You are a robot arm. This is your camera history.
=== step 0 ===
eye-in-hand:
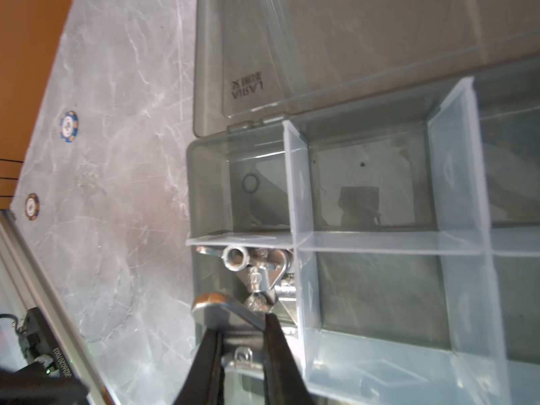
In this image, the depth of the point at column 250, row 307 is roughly 6.6 inches.
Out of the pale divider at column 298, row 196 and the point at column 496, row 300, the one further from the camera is the pale divider at column 298, row 196.
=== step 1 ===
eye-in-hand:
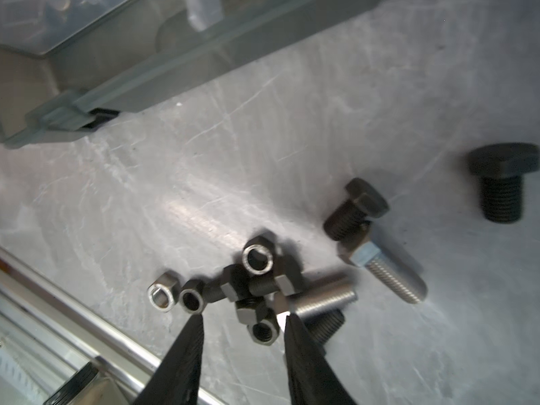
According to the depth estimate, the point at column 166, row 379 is 2.4 inches from the camera.
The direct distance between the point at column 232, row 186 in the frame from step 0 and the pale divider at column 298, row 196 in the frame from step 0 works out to 3.2 inches.
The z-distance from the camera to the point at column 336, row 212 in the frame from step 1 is 5.4 inches.
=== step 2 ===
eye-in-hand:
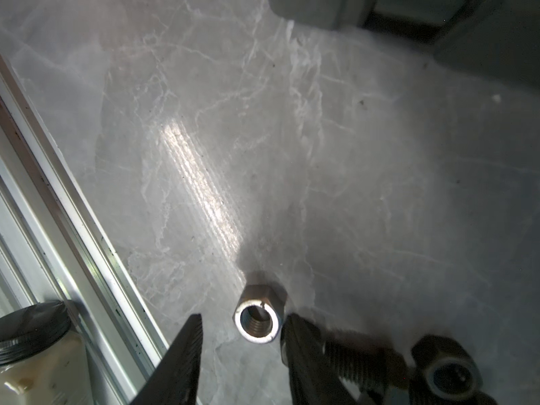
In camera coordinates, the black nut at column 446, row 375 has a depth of 4.4 inches.
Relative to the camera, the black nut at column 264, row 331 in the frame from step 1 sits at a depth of 6.5 inches.
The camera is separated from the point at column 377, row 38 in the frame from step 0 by 6.2 inches.
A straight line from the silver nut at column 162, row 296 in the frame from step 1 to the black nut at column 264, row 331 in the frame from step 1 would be 3.3 inches long.
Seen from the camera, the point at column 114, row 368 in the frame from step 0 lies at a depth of 9.9 inches.
